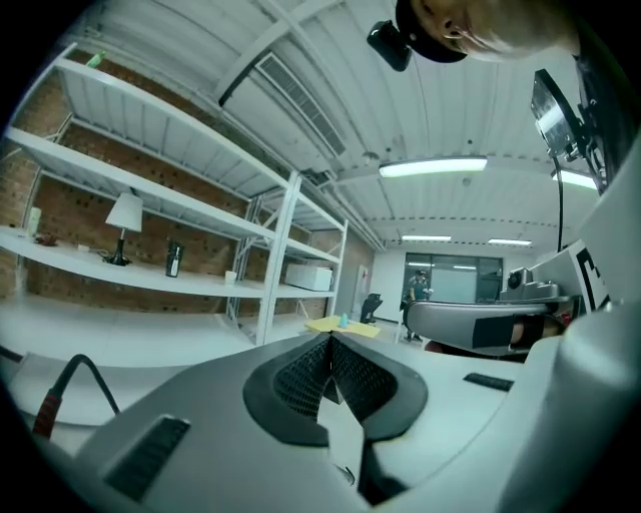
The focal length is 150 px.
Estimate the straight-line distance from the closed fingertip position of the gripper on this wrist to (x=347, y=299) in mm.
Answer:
2778

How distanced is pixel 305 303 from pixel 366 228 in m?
2.384

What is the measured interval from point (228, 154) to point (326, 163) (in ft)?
4.203

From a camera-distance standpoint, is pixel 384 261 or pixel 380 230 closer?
pixel 380 230

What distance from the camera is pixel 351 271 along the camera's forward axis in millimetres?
2832

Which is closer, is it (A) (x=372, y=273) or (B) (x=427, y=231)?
(B) (x=427, y=231)

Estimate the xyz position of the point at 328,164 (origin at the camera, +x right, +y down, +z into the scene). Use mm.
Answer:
(28, -1216, 1800)

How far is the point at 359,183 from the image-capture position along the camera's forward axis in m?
2.598

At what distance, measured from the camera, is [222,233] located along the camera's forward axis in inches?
51.48

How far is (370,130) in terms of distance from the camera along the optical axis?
4.845 ft

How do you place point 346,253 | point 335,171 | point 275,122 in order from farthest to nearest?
point 346,253
point 335,171
point 275,122

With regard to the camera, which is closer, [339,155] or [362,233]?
[339,155]

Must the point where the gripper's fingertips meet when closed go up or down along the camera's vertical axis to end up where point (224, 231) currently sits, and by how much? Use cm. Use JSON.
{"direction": "up", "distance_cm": 29.3}

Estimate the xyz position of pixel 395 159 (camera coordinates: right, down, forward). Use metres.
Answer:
(0.989, -1.402, 1.838)

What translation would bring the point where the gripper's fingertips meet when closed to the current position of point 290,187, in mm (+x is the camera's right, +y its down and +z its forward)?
(-301, -642, 1082)

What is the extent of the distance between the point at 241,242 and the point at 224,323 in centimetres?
80.9

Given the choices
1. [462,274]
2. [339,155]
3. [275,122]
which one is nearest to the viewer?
[275,122]

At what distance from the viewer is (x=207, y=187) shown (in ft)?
3.855

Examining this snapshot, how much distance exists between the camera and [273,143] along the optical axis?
1510 millimetres

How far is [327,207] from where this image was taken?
2914mm

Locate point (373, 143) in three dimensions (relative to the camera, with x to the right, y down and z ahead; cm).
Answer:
(61.9, -149.6, 166.7)

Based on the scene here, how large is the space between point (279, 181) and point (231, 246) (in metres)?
0.878

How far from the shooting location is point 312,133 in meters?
1.402

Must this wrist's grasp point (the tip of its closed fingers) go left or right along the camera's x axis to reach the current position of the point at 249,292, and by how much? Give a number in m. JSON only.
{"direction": "left", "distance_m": 0.527}

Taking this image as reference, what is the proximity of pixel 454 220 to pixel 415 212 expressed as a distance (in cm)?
102.5

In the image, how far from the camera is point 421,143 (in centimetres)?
145.0

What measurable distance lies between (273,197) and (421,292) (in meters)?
3.960
